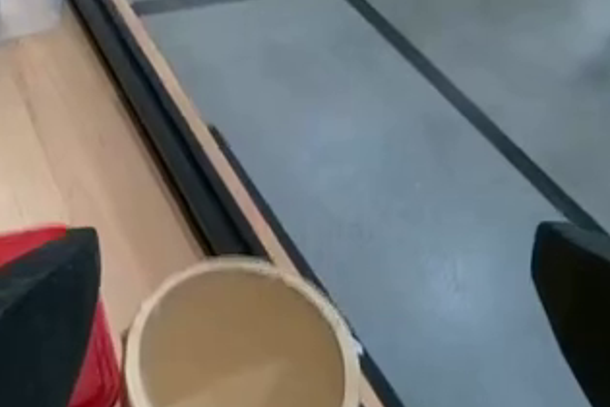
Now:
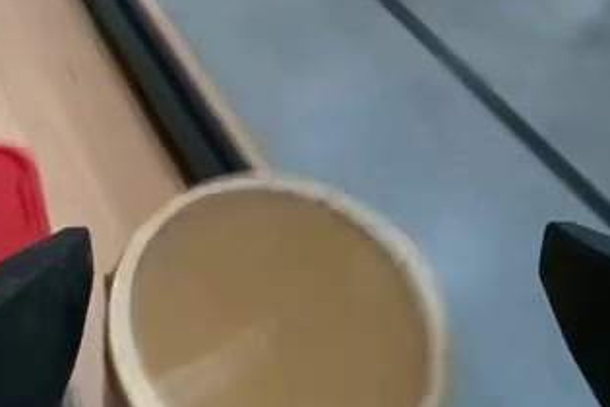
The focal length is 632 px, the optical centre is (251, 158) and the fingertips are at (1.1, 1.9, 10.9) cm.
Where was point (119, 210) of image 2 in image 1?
[143, 267]
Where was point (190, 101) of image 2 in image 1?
[205, 174]
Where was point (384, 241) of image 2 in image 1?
[321, 305]
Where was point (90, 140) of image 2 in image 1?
[118, 203]
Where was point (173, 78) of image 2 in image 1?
[189, 152]
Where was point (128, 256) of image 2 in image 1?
[139, 317]
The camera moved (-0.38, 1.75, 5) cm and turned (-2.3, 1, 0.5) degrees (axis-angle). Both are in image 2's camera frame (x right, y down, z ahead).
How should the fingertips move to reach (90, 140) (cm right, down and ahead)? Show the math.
Match in image 1: (118, 203)
Lens distortion: small
Without the rotation = (118, 203) rotated by (2.3, -1, -0.5) degrees = (107, 179)
Parallax in y = 179 − 140 = 39 px
Pixels from centre = 179 − 158 = 21 px
Depth = (focal length × move down − pixels from centre × move ahead) / parallax = (632 × 1.75 − 21 × 5) / 39 = (1106 − 105) / 39 = 1001 / 39 = 25.7 cm
Right of the camera = (x − centre x) × depth / focal length = (90 − 251) × 25.7 / 632 = -6.5 cm
Down from the camera = (y − centre y) × depth / focal length = (140 − 158) × 25.7 / 632 = -0.7 cm
From the fingertips = (right, down, depth) − fingertips = (-6.5, -0.7, 25.7) − (1.1, 1.9, 10.9) = (-7.6, -2.6, 14.8) cm
Would the fingertips close on that exact spot? no
